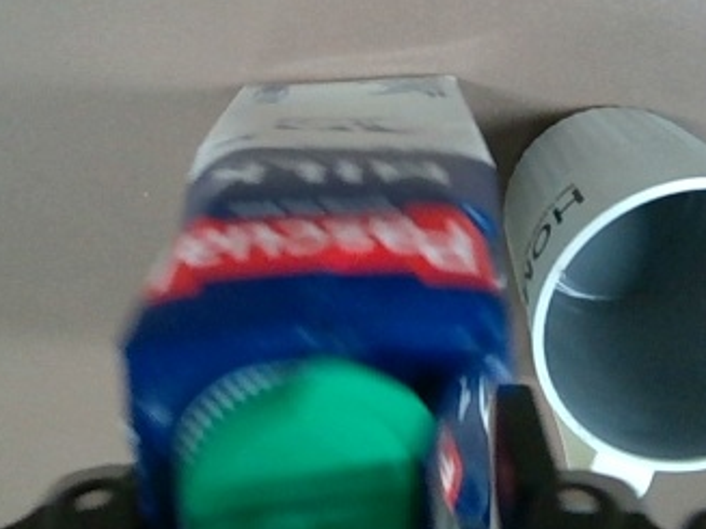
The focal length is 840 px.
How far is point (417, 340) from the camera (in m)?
0.117
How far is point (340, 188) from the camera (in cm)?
16.0
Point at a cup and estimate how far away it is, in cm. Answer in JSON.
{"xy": [687, 294], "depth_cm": 28.8}
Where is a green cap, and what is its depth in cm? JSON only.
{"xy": [299, 489], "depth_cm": 10.7}
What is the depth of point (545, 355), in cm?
22.7
